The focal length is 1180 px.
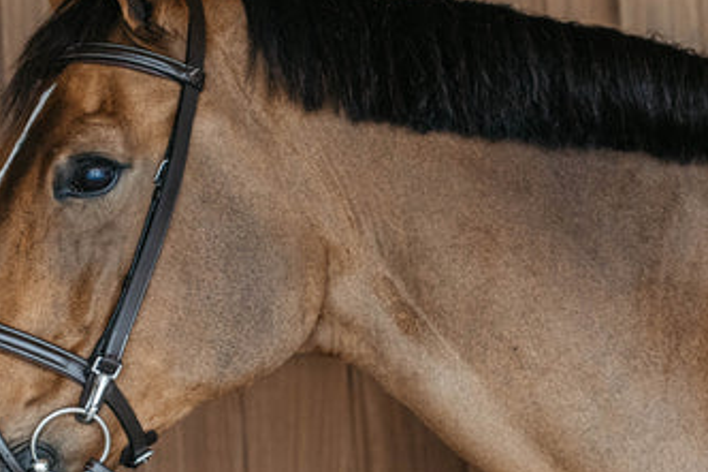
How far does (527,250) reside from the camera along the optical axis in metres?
1.34

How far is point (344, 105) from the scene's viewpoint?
53.5 inches

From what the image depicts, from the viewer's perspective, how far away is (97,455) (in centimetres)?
131

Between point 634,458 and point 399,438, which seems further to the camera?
point 399,438

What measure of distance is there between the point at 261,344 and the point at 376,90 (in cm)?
32

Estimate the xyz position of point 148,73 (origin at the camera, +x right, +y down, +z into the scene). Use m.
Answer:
(-0.23, -0.18, 1.33)

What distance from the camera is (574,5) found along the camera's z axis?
2053mm

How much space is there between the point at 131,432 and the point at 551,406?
0.47 m

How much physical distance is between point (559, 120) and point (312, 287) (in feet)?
1.12

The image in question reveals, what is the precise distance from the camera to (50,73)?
4.49ft

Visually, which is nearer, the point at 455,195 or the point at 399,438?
the point at 455,195

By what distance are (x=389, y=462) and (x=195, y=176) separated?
2.69 feet

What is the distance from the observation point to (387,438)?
1.97 metres

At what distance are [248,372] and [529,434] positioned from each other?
0.33 meters

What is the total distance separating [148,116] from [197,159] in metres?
0.07

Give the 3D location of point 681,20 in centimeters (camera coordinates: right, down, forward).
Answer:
(56, -37, 201)

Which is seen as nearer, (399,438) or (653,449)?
(653,449)

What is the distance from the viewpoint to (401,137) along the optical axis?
136 cm

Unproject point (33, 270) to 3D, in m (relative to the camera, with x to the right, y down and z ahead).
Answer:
(-0.35, 0.04, 1.28)

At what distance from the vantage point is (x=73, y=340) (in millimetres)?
1279

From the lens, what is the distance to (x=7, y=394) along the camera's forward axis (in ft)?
4.14
